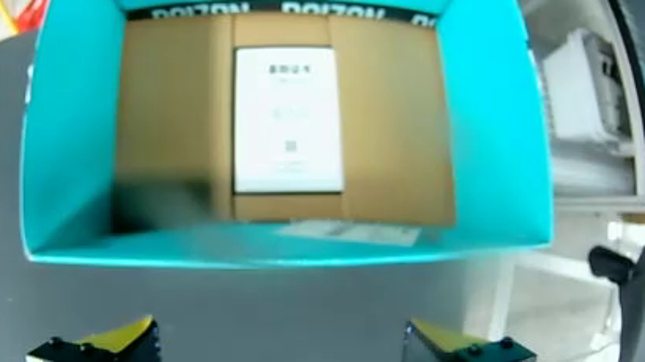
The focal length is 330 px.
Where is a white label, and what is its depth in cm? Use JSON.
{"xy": [287, 120], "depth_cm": 34.5}
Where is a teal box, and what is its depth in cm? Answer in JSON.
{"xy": [71, 120], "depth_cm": 24.9}
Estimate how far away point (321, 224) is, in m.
0.320
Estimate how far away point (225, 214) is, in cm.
34.3
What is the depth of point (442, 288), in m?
0.348
